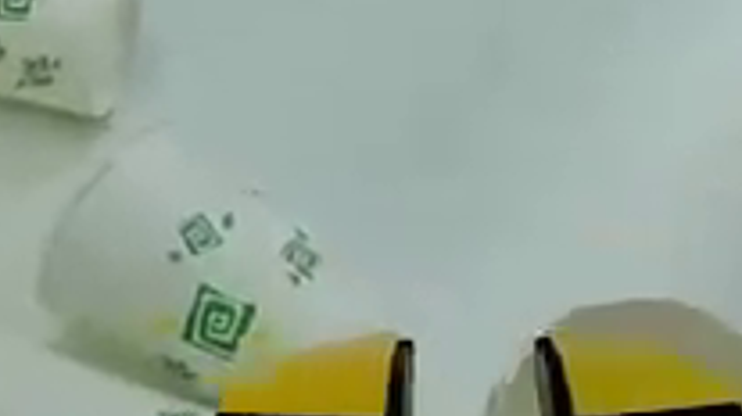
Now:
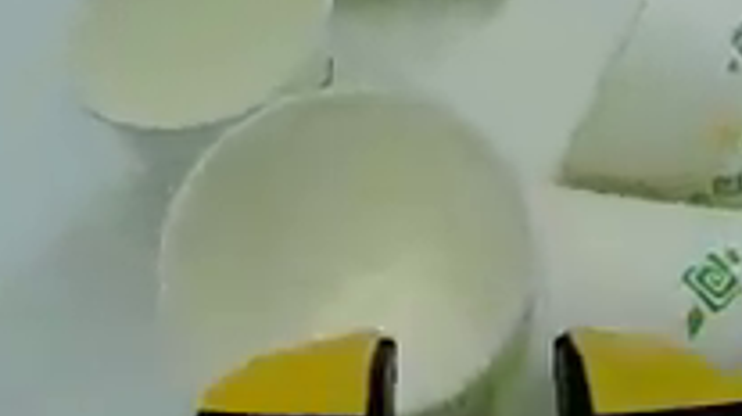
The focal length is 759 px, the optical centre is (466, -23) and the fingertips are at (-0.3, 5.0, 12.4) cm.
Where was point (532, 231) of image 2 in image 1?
out of view
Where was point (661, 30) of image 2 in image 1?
[114, 202]
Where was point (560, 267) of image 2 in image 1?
out of view
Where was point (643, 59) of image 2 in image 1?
[89, 228]
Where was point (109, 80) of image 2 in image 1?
out of view
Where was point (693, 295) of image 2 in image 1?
out of view
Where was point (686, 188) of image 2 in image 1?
[137, 360]
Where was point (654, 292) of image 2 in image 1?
out of view
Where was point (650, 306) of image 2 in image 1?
out of view
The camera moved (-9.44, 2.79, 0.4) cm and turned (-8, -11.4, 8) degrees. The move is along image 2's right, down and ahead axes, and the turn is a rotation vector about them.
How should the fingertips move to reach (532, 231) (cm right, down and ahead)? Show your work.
Match in image 1: out of view, so can't triangulate
Depth by eye ≈ 13.7 cm
Right of the camera ≈ 1.2 cm
Down from the camera ≈ 4.8 cm
Offset = (right, down, depth) − fingertips = (1.2, 4.8, 13.7) − (-0.3, 5.0, 12.4) = (1.5, -0.2, 1.3) cm
Between the fingers? maybe
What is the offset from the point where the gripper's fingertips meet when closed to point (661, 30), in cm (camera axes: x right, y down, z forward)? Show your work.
Match in image 1: (114, 202)
Lens distortion: too large to triangulate
Depth by eye ≈ 18.4 cm
Right of the camera ≈ 4.9 cm
Down from the camera ≈ 1.3 cm
Offset = (right, down, depth) − fingertips = (4.9, 1.3, 18.4) − (-0.3, 5.0, 12.4) = (5.2, -3.7, 6.0) cm
Between the fingers? no
